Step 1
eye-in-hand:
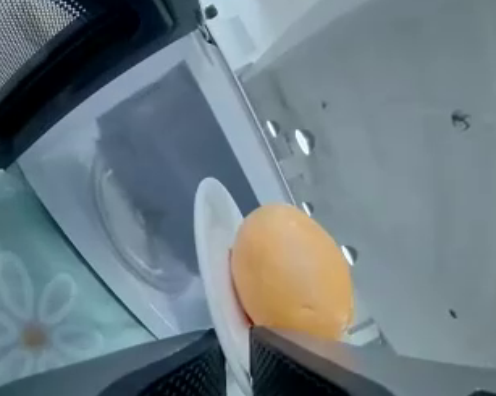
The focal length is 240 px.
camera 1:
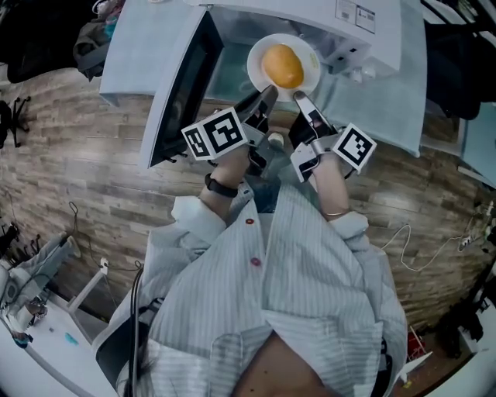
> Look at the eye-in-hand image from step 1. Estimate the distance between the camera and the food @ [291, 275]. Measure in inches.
4.6 inches
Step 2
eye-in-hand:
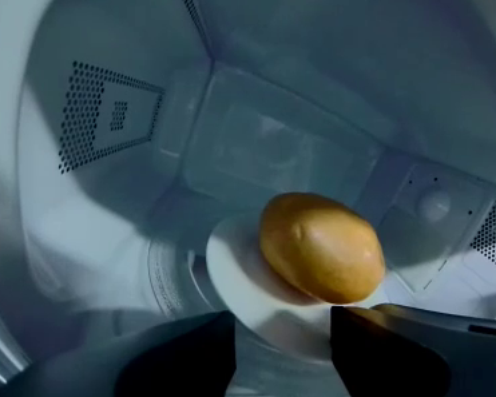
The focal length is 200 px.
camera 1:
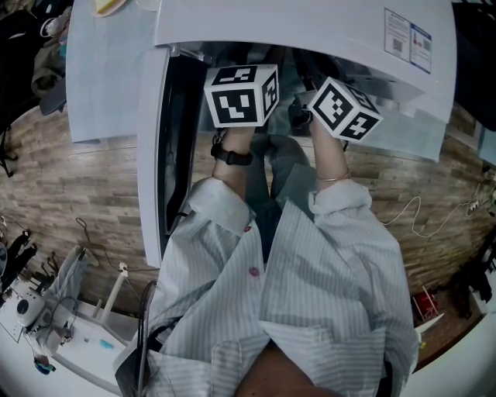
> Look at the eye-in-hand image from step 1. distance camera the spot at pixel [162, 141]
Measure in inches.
8.9 inches
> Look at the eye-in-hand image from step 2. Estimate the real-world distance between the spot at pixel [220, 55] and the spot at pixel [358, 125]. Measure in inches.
8.1 inches
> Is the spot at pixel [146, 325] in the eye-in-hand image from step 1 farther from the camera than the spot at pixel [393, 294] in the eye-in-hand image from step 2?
yep
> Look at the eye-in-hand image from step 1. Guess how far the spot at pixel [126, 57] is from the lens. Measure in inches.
6.5 inches
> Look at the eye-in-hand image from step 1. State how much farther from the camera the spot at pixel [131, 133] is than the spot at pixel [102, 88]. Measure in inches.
1.2 inches
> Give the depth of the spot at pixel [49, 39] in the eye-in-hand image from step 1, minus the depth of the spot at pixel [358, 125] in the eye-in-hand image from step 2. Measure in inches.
-5.6 inches
